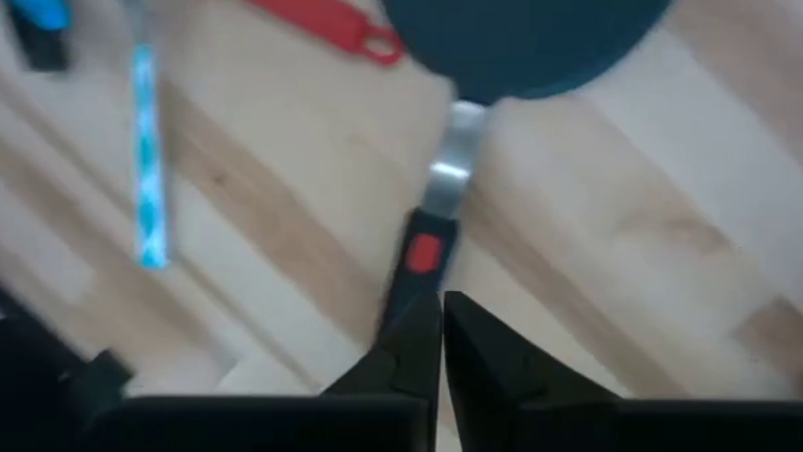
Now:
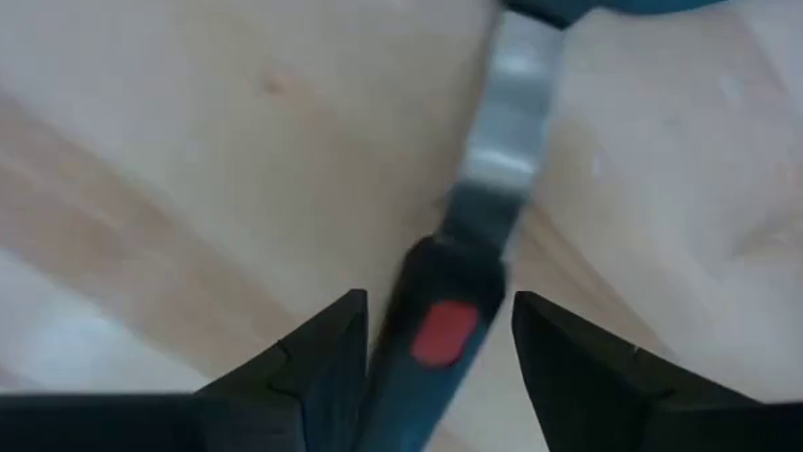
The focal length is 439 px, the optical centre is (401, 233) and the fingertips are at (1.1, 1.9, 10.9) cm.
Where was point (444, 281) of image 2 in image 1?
[424, 225]
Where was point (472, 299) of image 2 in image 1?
[437, 235]
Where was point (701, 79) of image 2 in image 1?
[574, 132]
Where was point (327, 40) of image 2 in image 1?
[376, 118]
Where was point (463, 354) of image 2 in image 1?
[435, 266]
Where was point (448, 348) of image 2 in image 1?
[427, 260]
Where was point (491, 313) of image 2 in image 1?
[450, 243]
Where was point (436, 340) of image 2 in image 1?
[420, 258]
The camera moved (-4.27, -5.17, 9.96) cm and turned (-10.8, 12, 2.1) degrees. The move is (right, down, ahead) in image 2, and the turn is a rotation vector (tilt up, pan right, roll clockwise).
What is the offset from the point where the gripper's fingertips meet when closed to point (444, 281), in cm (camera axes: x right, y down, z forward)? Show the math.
Same point in image 1: (424, 225)
Lens distortion: small
Corrected for the turn = (424, 225) rotated by (10.8, -12, -2.1) degrees = (329, 141)
Shift in y = 141 - 281 = -140 px
Pixels from centre = 141 - 233 = -92 px
Depth = (focal length · move down - pixels from centre · move ahead) / shift = (439 · (-5.17) - (-92) · 9.96) / (-140) = (-2269.63 - (-916.32)) / (-140) = -1353.31 / (-140) = 9.7 cm
Right of the camera = (x - centre x) · depth / focal length = (444 - 401) · 9.7 / 439 = 1.0 cm
Down from the camera = (y - centre y) · depth / focal length = (281 - 233) · 9.7 / 439 = 1.1 cm
Offset = (right, down, depth) - fingertips = (1.0, 1.1, 9.7) - (1.1, 1.9, 10.9) = (-0.1, -0.8, -1.2) cm
If I closed now, would that point be between the fingertips? maybe
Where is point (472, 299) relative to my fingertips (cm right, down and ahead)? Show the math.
Same point in image 1: (437, 235)
Lens distortion: small
Corrected for the turn = (437, 235) rotated by (10.8, -12, -2.1) degrees = (343, 151)
Shift in y = 151 - 299 = -148 px
Pixels from centre = 151 - 233 = -82 px
Depth = (focal length · move down - pixels from centre · move ahead) / shift = (439 · (-5.17) - (-82) · 9.96) / (-148) = (-2269.63 - (-816.72)) / (-148) = -1452.91 / (-148) = 9.8 cm
Right of the camera = (x - centre x) · depth / focal length = (472 - 401) · 9.8 / 439 = 1.6 cm
Down from the camera = (y - centre y) · depth / focal length = (299 - 233) · 9.8 / 439 = 1.5 cm
Offset = (right, down, depth) - fingertips = (1.6, 1.5, 9.8) - (1.1, 1.9, 10.9) = (0.5, -0.4, -1.1) cm
If I closed now, would that point be between the fingertips? yes
